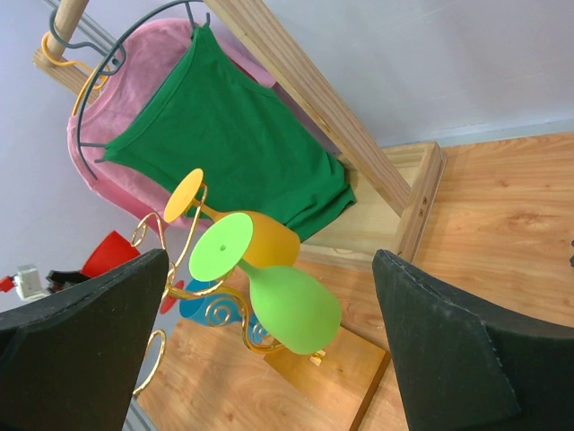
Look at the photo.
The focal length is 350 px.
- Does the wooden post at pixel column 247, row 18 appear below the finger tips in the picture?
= no
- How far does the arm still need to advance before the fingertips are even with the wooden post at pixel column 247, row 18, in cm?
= 30.5
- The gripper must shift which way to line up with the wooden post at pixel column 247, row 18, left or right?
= left
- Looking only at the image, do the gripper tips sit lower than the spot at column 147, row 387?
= no
